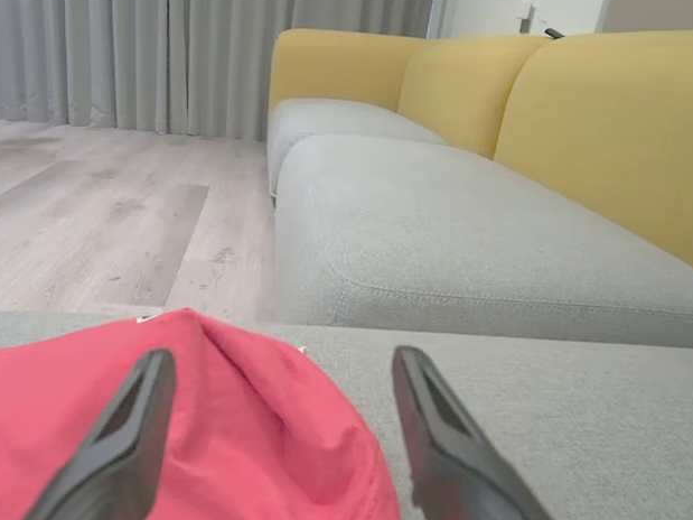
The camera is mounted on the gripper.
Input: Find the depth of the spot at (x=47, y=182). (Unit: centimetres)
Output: ~207.8cm
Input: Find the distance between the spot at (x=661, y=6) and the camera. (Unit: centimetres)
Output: ~156.7cm
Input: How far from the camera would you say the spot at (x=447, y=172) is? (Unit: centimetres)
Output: ~113.9cm
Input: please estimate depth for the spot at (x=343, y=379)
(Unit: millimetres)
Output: ~339mm
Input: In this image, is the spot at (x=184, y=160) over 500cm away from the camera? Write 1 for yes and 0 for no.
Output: 0
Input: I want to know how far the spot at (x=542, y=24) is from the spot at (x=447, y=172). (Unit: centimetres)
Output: ~130.7cm
